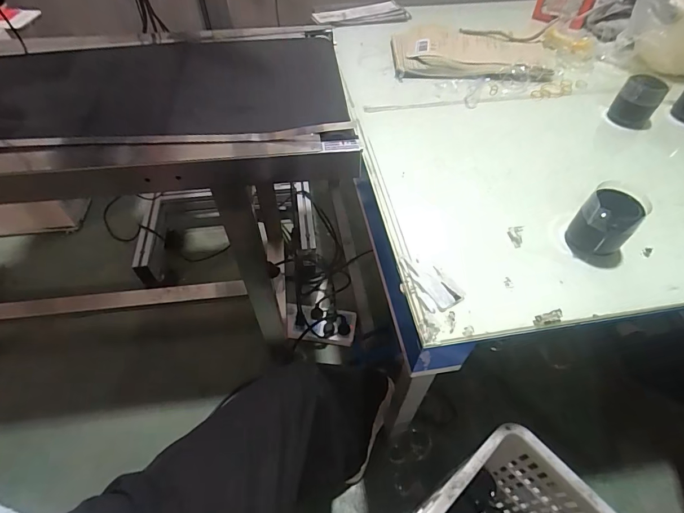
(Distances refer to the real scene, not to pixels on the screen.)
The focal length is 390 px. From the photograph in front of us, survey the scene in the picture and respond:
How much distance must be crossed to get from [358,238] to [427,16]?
24.81 inches

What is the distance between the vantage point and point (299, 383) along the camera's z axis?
0.591 meters

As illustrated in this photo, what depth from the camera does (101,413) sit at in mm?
953

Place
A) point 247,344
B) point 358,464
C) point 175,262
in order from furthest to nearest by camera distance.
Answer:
point 175,262
point 247,344
point 358,464

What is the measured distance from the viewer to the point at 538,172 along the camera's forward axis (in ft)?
2.031

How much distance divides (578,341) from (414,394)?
58.7cm

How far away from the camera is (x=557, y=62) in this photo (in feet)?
2.641

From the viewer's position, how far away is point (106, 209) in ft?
4.098

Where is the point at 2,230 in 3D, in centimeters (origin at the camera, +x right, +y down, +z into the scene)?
(-104.9, -7.9, 120.2)

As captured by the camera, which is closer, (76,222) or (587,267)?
(587,267)

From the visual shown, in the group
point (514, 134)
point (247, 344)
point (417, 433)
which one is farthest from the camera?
point (247, 344)

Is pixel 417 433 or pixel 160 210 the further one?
pixel 160 210

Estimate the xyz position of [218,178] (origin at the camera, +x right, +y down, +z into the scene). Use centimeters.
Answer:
(-17.1, -10.8, 54.0)

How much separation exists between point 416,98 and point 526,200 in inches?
11.88

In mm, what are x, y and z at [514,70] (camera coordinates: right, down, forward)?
(338, -364, 761)

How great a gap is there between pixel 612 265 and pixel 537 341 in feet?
1.917

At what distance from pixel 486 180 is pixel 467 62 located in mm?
319

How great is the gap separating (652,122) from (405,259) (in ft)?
1.856

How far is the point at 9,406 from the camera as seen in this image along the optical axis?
0.931 m

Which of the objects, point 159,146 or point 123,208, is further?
point 123,208

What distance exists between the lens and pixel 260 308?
81.1 centimetres

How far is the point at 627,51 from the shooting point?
806mm

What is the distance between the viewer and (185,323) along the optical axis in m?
1.111
